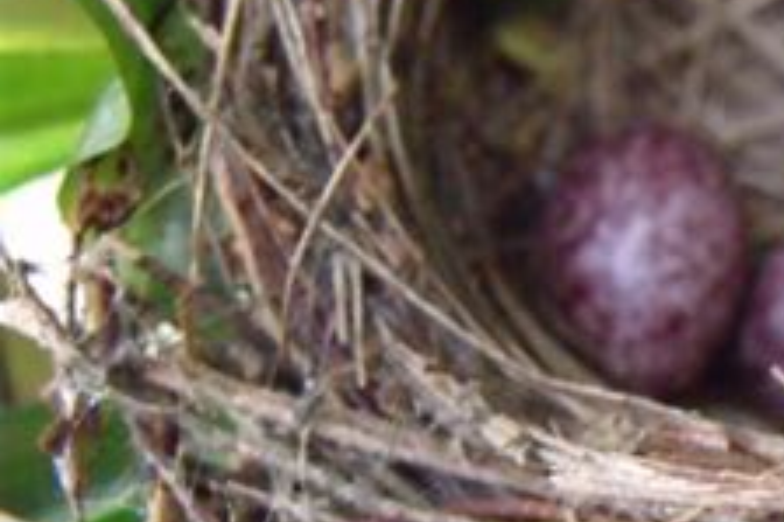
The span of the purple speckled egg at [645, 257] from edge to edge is 1.6 cm.
